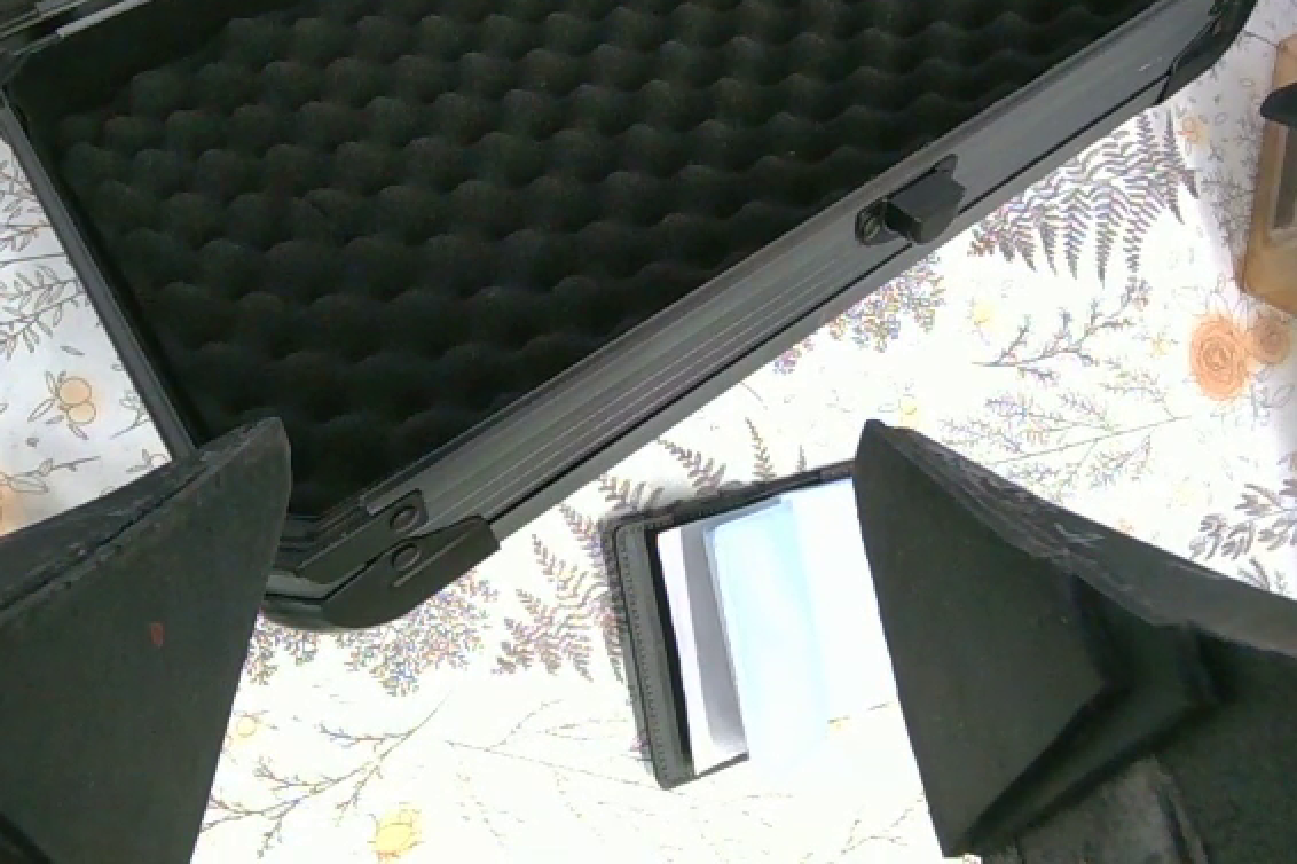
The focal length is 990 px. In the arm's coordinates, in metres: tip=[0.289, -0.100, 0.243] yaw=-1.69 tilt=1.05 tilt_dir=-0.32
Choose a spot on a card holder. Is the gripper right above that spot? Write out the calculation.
Card holder: pixel (638, 590)
Spot straight below the gripper: (503, 453)
Error right in the image ≈ 0.104 m
Error up in the image ≈ -0.050 m
Image right, in the arm's axes = (cos(yaw), sin(yaw)) = (cos(-1.69), sin(-1.69)) = (-0.119, -0.993)
Image up, in the arm's axes = (-sin(yaw), cos(yaw)) = (0.993, -0.119)
Move = error right · image right + error up · image up = 0.104 · (-0.119, -0.993) + (-0.050) · (0.993, -0.119) = (-0.062, -0.097) m
New position = tip + move = (0.289, -0.100) + (-0.062, -0.097) = (0.227, -0.197) m
Length of the move = √((-0.062)² + (-0.097)²) = 0.115 m
Lined up (within 0.02 m)? 0.115 ≥ 0.02, so no
